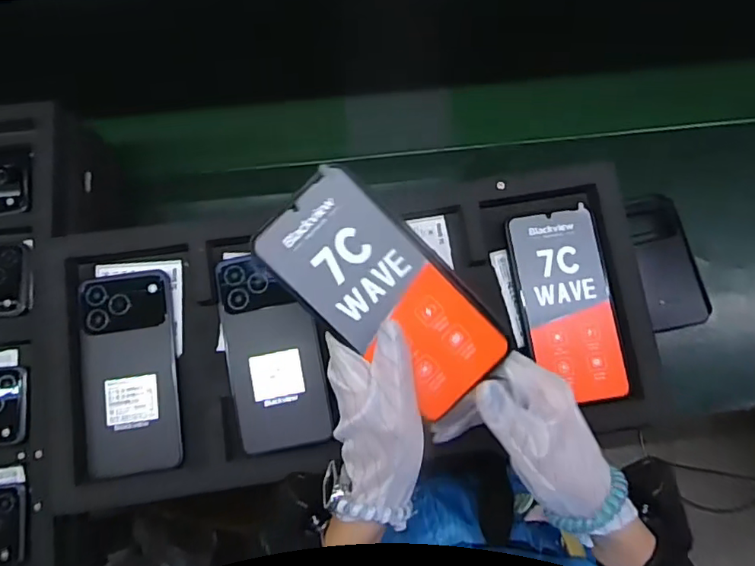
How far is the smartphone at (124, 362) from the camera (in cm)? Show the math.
Edge pixels: (122, 274), (136, 474)
Real span parallel to the image plane ≈ 16.3 cm
Apparent span = √((136 − 122)² + (474 − 274)²) = 200 px
Focal length ≈ 560 px
Distance = focal length × real span ÷ apparent span = 560 × 16.3 ÷ 200 = 45.6 cm
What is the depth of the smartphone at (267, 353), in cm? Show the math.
Edge pixels: (248, 253), (289, 448)
Real span parallel to the image plane ≈ 16.4 cm
Apparent span = √((289 − 248)² + (448 − 253)²) = 199 px
Distance = focal length × real span ÷ apparent span = 560 × 16.4 ÷ 199 = 46.2 cm
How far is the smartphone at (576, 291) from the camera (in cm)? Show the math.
Edge pixels: (549, 213), (589, 403)
Real span parallel to the image plane ≈ 16.0 cm
Apparent span = √((589 − 549)² + (403 − 213)²) = 194 px
Distance = focal length × real span ÷ apparent span = 560 × 16.0 ÷ 194 = 46.2 cm
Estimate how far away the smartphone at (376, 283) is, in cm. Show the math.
Edge pixels: (292, 200), (476, 386)
Real span parallel to the image plane ≈ 16.1 cm
Apparent span = √((476 − 292)² + (386 − 200)²) = 262 px
Distance = focal length × real span ÷ apparent span = 560 × 16.1 ÷ 262 = 34.4 cm
